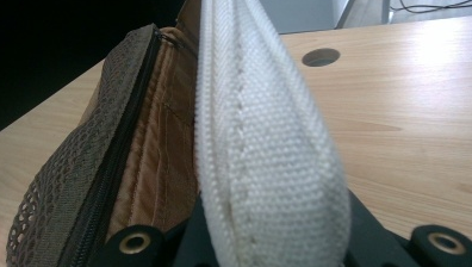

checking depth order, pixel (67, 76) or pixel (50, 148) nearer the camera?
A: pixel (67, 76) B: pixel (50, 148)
B
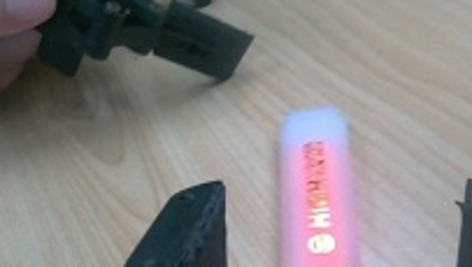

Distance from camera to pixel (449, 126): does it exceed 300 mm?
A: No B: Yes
A
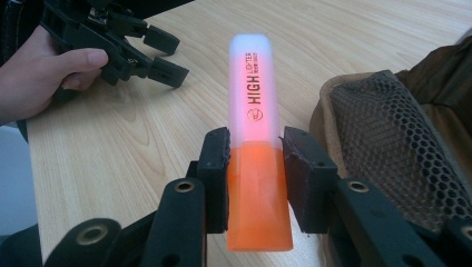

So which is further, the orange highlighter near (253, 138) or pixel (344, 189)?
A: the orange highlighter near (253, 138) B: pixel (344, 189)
A
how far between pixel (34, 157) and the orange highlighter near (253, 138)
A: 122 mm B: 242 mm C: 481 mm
B
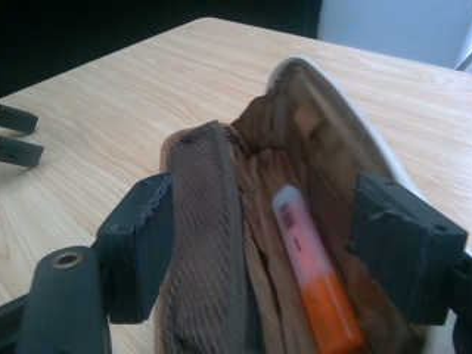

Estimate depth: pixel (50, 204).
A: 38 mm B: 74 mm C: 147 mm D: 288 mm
D
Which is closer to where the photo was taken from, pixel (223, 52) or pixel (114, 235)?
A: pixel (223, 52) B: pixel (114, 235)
B
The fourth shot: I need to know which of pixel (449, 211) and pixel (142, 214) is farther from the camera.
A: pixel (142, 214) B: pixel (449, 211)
B
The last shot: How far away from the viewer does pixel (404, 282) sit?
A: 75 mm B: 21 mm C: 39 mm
A
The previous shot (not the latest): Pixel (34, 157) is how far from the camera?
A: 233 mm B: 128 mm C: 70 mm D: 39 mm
A
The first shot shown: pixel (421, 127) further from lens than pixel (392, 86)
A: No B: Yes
A
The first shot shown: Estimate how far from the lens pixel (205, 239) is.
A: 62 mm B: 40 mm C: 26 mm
A
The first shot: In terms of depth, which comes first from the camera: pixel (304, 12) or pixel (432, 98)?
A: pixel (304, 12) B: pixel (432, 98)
B
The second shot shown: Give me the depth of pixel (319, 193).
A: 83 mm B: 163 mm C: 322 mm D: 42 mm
B
